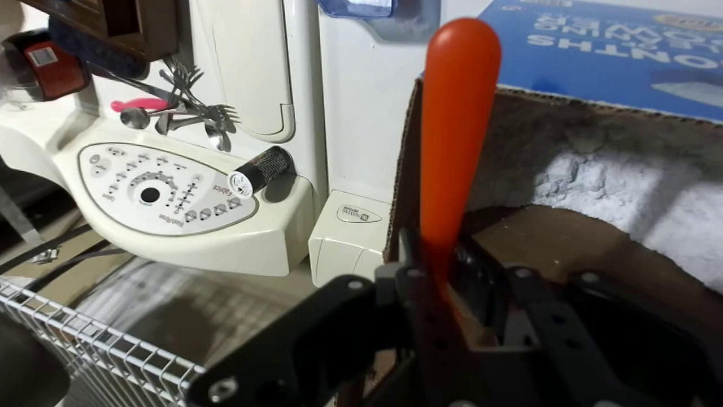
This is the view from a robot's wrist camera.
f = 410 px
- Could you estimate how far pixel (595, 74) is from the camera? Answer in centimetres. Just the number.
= 20.8
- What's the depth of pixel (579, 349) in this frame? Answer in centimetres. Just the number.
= 8.8
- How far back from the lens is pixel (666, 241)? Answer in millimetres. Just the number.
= 373
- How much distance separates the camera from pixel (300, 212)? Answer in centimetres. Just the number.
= 63.6
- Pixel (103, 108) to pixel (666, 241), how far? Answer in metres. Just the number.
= 0.842
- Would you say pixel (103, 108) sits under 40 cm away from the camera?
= No.
